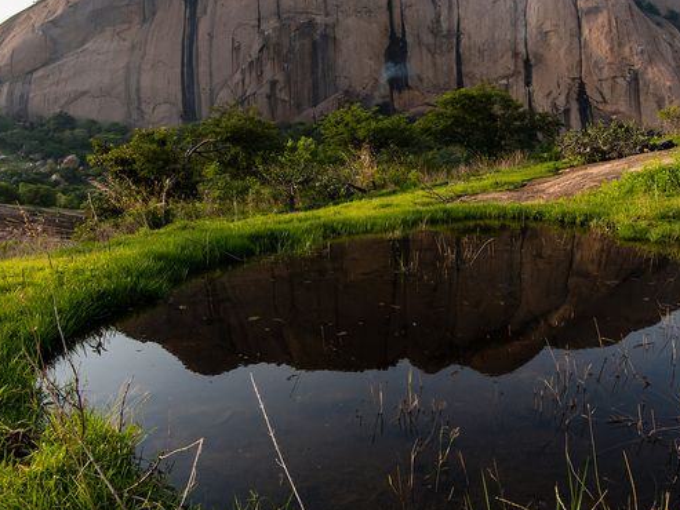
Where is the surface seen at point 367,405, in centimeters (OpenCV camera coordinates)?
(25, 124, 433)

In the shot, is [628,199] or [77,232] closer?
[628,199]

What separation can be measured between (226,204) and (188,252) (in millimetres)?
8368

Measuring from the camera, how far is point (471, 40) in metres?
60.3

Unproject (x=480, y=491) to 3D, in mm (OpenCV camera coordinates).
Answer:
(860, 1415, 3089)

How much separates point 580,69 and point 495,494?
62.2m

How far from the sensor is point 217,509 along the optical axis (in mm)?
3268

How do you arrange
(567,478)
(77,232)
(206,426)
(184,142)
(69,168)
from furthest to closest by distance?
(69,168) → (184,142) → (77,232) → (206,426) → (567,478)

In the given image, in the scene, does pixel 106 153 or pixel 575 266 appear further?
pixel 106 153

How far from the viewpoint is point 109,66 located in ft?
219

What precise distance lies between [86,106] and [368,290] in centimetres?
6896

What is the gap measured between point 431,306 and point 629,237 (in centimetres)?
552

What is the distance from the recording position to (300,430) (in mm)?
4021

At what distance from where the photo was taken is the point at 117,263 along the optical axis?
871cm

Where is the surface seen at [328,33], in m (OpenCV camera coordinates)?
(-1.03, -26.99, 62.46)

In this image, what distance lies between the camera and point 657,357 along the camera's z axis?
15.1ft

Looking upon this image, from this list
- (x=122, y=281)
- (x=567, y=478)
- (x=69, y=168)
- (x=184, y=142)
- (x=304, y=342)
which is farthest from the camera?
(x=69, y=168)

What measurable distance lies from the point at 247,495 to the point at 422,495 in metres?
1.09

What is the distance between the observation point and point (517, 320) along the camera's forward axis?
5.98 metres

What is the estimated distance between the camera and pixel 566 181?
15.7m

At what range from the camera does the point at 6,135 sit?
203ft

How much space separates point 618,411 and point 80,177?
5420 cm

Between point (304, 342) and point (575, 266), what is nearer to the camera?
point (304, 342)
